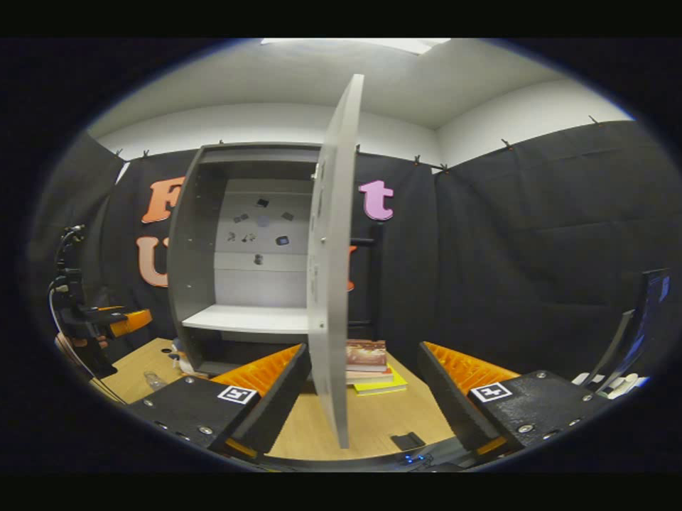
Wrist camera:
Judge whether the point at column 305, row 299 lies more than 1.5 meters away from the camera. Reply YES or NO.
NO
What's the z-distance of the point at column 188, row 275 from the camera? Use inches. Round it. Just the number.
21
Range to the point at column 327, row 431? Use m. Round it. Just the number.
0.43
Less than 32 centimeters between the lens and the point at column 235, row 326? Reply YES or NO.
NO
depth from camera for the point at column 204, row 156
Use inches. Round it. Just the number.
20
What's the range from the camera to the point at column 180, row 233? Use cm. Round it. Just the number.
48
